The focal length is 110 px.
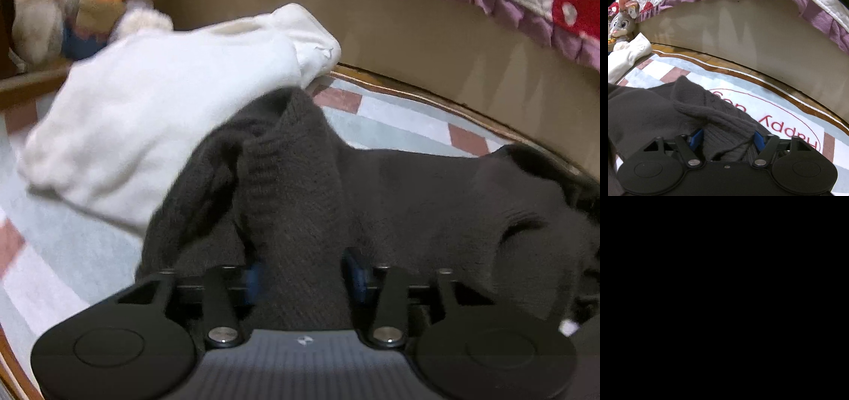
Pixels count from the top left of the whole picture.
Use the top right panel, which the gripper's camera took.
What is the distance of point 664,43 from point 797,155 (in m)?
0.588

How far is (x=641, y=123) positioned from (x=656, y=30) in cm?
48.5

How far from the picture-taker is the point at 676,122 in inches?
5.47

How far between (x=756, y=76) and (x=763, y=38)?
94 mm

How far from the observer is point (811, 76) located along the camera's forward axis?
0.196m

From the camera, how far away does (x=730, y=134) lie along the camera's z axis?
0.416ft

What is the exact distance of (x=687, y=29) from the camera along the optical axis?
0.953 feet

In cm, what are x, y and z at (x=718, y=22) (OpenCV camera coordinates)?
(-2.4, -20.9, 22.9)

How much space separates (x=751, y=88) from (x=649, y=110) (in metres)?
0.200

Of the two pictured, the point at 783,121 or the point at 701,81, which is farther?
the point at 701,81

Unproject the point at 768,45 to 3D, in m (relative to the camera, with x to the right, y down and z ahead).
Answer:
(0.090, -0.132, 0.212)

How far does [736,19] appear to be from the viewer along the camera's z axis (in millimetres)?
203

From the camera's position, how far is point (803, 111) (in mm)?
203

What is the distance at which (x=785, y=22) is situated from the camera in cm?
15.2

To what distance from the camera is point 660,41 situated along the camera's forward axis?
0.412 metres

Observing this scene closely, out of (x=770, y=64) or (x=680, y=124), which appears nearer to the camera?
(x=680, y=124)

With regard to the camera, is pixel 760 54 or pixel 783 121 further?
pixel 760 54

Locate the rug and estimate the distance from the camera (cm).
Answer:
(781, 105), 21.1 cm
